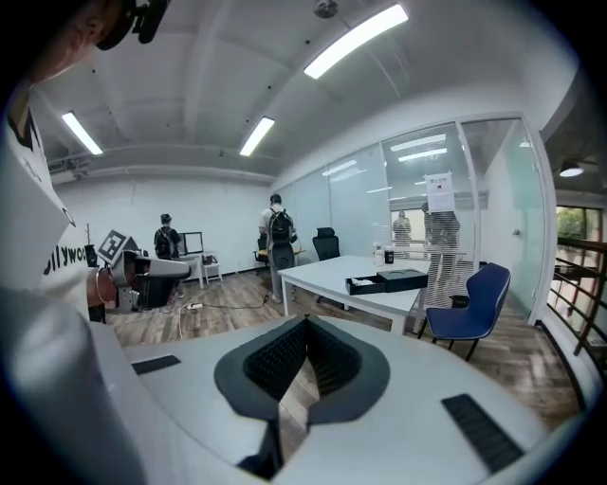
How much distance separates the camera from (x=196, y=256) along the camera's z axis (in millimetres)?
2696

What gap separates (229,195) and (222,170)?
82.6cm

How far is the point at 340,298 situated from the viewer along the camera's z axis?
2.341 ft

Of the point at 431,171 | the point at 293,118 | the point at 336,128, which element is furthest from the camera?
the point at 293,118

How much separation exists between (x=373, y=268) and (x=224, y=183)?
418.4 cm

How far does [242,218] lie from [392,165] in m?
3.773

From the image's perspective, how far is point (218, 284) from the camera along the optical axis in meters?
2.943

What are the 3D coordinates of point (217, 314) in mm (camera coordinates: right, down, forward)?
(-1248, 1010, 1713)

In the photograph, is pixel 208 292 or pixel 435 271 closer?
pixel 435 271

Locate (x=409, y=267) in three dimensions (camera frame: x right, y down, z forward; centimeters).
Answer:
(81.6, 19.1, 98.5)

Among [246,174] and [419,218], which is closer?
[419,218]

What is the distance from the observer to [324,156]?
8.398 feet

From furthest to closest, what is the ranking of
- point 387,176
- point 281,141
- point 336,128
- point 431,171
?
1. point 281,141
2. point 336,128
3. point 387,176
4. point 431,171

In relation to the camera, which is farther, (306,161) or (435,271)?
(306,161)

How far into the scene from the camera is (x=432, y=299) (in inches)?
55.33

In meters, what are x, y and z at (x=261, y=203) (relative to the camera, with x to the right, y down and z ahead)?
(-1.383, -1.248, 4.221)

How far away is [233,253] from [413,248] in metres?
4.039

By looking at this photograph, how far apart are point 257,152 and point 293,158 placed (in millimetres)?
1129

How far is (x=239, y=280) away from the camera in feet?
10.644

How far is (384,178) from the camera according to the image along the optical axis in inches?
70.52

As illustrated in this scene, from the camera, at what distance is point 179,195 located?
2.831 meters

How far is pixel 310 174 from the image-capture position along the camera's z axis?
9.626 feet

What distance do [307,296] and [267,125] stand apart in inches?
113.91
